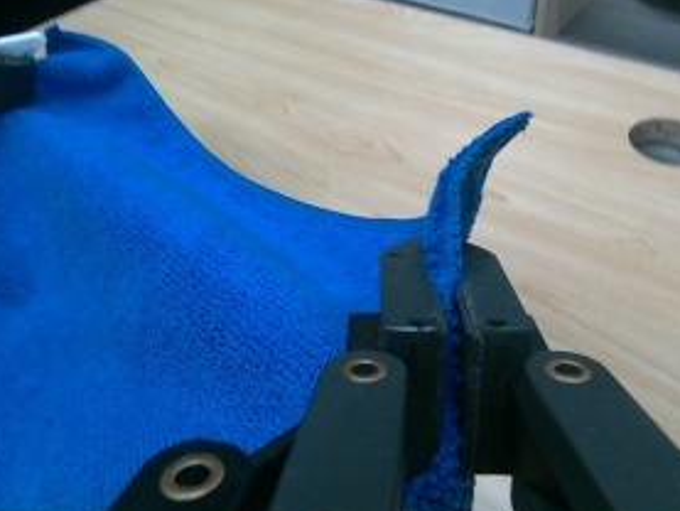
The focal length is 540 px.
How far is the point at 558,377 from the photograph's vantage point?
0.07 m

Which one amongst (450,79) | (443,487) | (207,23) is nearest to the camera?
(443,487)

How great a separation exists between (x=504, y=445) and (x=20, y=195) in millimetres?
242

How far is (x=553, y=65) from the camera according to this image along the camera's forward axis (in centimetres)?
39.0

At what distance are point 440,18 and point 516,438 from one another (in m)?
0.46

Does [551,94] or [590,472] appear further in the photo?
[551,94]

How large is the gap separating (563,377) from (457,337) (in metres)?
0.02

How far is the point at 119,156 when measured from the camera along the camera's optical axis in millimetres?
242

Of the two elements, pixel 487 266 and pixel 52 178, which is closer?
pixel 487 266

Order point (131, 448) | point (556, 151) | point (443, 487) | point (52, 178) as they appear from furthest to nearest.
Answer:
1. point (556, 151)
2. point (52, 178)
3. point (131, 448)
4. point (443, 487)

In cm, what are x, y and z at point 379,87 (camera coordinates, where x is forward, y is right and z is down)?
(39.7, 3.0, -12.6)

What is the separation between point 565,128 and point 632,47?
1.40m

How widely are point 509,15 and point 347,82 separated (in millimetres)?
1299

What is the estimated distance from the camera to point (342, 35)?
45.6 cm

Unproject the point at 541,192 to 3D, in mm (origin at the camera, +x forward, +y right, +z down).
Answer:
(301, 117, -36)

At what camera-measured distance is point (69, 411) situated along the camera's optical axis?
8.53 inches

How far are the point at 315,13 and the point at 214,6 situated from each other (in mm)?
107

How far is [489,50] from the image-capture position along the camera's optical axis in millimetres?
415

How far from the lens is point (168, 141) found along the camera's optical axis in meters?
0.26

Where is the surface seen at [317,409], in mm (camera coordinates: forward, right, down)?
(63, -2, 18)

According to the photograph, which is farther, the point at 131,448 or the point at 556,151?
the point at 556,151

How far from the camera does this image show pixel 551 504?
63 mm

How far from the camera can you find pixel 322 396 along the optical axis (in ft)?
0.21
